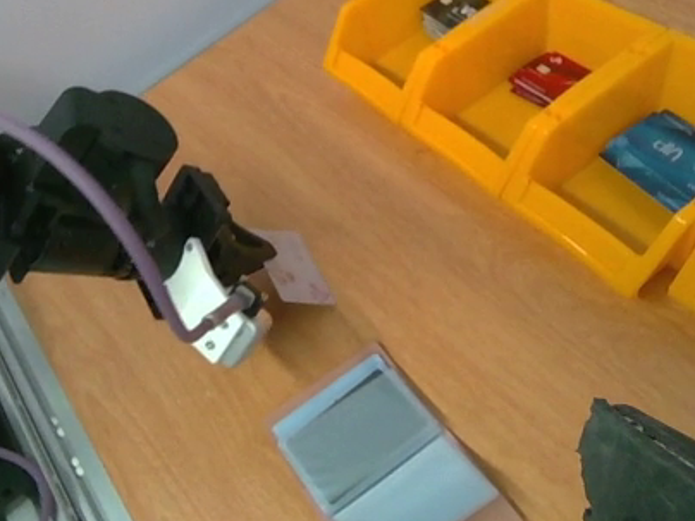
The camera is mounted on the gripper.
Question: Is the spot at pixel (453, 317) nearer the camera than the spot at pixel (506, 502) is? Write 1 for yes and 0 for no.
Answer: 0

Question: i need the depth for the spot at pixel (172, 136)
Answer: About 39.4 cm

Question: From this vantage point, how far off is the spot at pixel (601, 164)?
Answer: About 56.8 cm

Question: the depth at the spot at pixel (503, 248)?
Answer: About 55.1 cm

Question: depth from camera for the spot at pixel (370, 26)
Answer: About 66.1 cm

